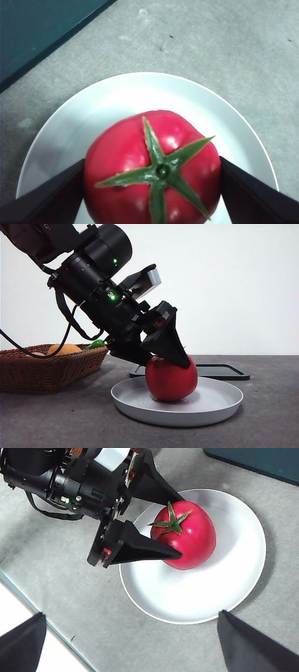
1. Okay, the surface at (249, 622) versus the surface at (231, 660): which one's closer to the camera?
Should be the surface at (231, 660).
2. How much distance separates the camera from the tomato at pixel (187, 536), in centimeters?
It's about 33.0 cm away.
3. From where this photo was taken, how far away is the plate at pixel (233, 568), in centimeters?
Somewhere near 36.9 cm.
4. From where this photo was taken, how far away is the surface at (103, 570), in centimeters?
Roughly 44.4 cm.
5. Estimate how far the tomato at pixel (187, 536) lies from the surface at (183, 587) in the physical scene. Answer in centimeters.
Straight line: 8.2 cm.
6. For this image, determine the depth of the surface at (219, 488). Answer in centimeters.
42.5 cm.
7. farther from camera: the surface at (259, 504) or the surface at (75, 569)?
The surface at (75, 569) sits farther back.
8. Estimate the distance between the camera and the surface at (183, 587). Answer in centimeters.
Depth: 38.4 cm.
